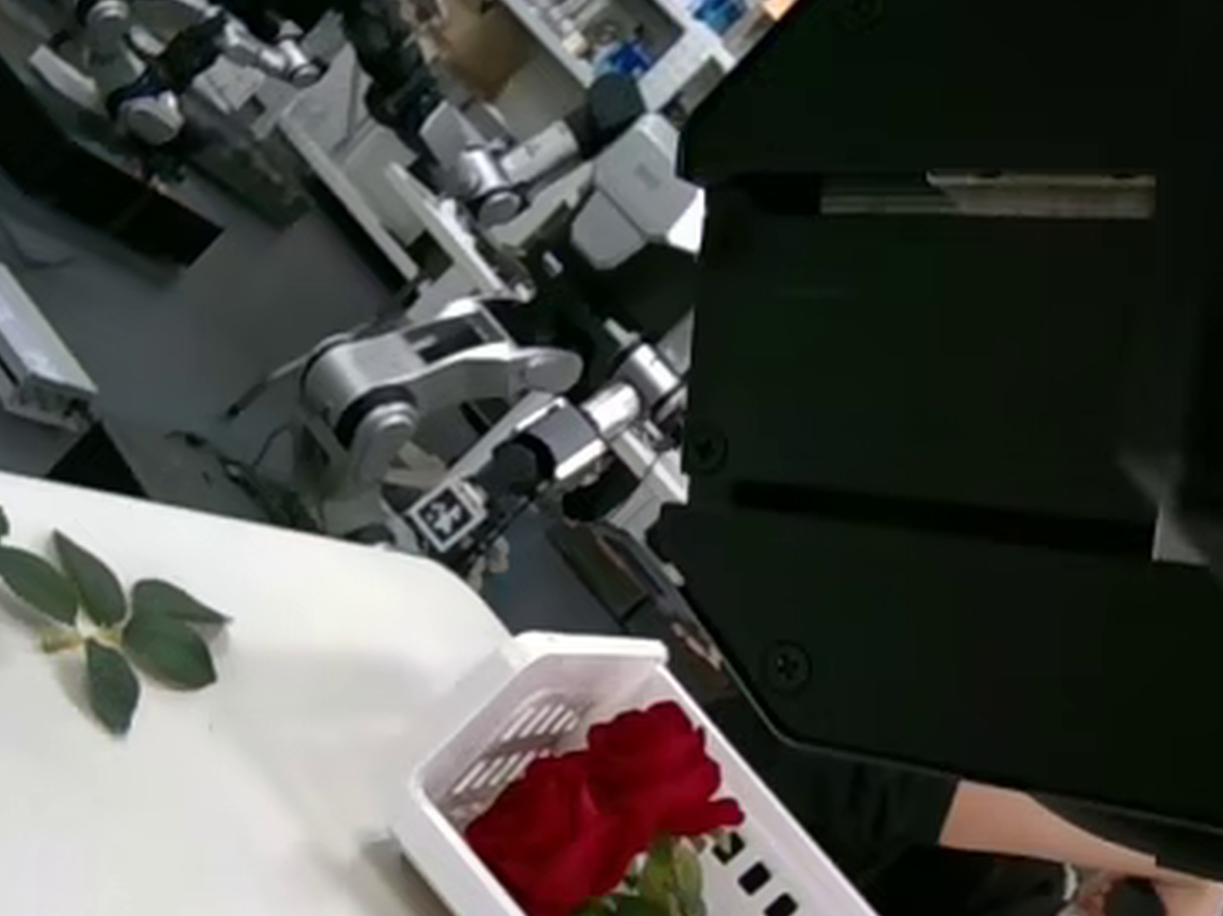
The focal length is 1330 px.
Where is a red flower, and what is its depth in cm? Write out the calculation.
Position in the image: (658, 772)
Edge pixels: (625, 715), (685, 836)
Apparent size = √((685 − 625)² + (836 − 715)²) = 135 px
Actual size ≈ 7.2 cm
Distance = focal length × actual size ÷ apparent size = 1330 × 7.2 ÷ 135 = 70.9 cm
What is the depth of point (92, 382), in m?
2.77
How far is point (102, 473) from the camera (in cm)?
214.5
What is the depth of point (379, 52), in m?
2.04
